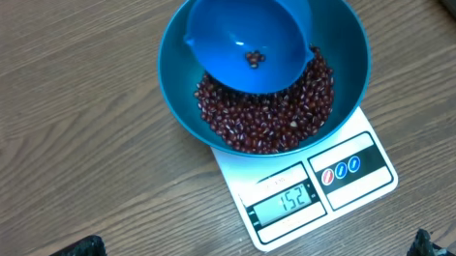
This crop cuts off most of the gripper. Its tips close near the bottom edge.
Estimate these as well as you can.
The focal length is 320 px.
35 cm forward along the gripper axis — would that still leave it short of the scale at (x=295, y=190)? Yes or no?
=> No.
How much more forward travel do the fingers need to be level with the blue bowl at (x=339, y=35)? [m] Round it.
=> 0.22 m ahead.
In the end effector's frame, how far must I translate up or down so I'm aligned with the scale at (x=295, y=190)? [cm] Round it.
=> You'd move 10 cm down.
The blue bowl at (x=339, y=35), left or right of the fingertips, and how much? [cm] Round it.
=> Approximately 7 cm to the right.
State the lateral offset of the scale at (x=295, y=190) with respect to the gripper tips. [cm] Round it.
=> It's 3 cm to the right.
